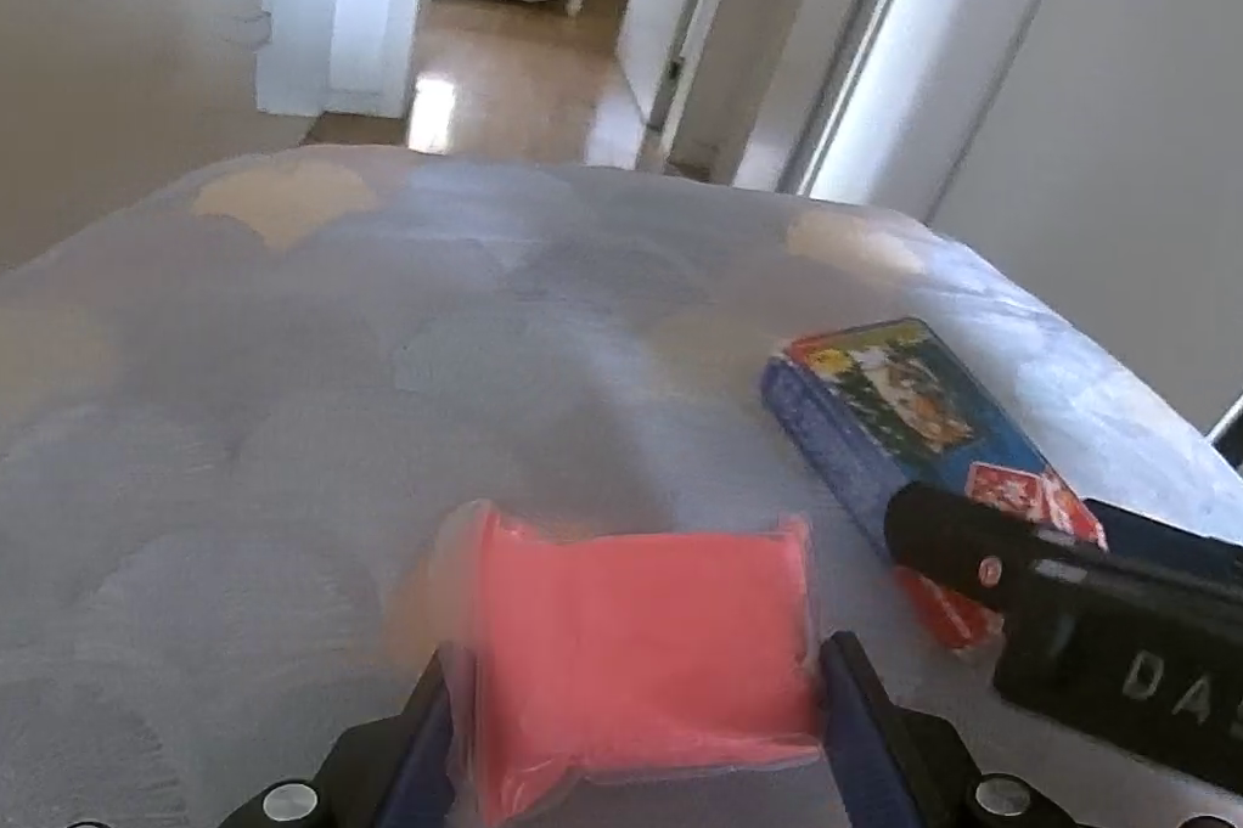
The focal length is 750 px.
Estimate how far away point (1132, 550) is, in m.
0.167
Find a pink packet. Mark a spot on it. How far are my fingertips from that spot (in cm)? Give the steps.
Where the fingertips would meet: pixel (650, 662), depth: about 13.1 cm
Pink packet: pixel (641, 649), depth: about 11.1 cm
Ahead = object depth - fingertip depth = 11.1 - 13.1 = -2.0 cm
Right of the fingertips: about -0.1 cm
Down from the fingertips: about -0.7 cm
Straight-line distance = sqrt(ahead^2 + right^2 + down^2) = sqrt((-2.0)^2 + (-0.1)^2 + (-0.7)^2) = 2.1 cm
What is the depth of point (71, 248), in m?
0.180
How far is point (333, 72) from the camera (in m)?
1.792
